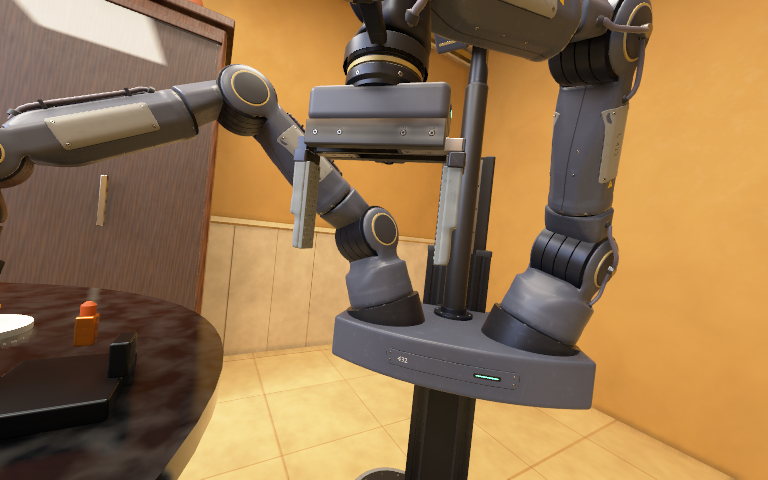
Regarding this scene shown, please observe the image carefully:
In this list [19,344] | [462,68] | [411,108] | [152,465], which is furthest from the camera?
[462,68]

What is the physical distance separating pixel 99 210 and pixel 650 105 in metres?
2.99

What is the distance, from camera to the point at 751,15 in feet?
4.72

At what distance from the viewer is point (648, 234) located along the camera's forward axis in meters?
1.71

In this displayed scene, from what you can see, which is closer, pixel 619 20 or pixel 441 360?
pixel 619 20

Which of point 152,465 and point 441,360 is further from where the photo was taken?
point 441,360

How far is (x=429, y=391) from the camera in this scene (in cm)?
76.3

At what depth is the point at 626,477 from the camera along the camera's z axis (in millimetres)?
1304

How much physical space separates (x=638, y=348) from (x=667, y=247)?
2.028 feet

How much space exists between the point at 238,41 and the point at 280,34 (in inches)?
12.36

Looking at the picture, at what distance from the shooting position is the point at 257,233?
212.9cm

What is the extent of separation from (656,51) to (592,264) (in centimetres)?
220.0

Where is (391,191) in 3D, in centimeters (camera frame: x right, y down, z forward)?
(7.1, -45.9, 270.2)

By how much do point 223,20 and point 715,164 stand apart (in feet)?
8.66

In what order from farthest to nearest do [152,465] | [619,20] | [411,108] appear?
[619,20]
[152,465]
[411,108]

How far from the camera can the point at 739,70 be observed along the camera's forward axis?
145.9 cm

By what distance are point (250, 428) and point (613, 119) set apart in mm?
1732

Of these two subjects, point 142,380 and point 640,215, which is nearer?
point 142,380

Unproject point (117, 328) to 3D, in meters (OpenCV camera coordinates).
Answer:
(-0.450, 0.149, 0.483)

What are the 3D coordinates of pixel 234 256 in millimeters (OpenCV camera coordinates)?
(-1078, 119, 2061)

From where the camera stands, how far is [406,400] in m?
1.74

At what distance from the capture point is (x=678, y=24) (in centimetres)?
167.3

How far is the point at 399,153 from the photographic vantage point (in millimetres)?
231
